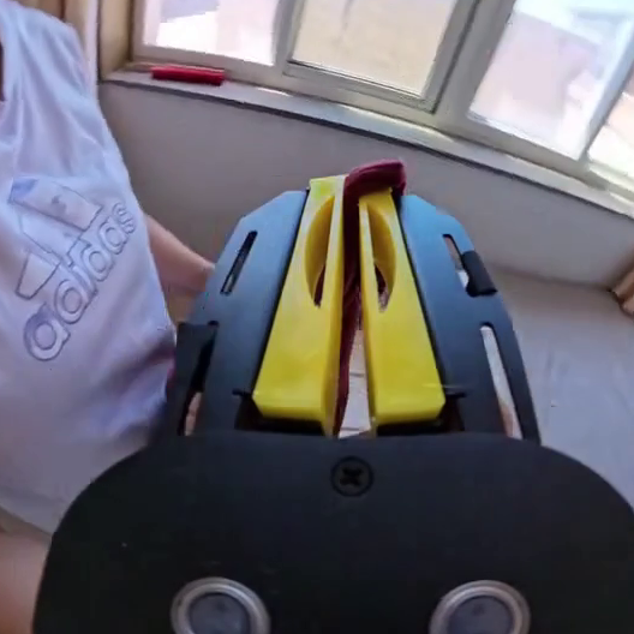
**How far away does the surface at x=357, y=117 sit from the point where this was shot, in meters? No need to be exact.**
approx. 1.03 m

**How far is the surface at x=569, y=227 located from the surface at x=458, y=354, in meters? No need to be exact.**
approx. 1.67 m

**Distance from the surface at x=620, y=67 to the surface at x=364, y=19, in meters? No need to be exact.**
approx. 1.14 m

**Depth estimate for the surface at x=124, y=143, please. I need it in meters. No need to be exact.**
approx. 1.12 m

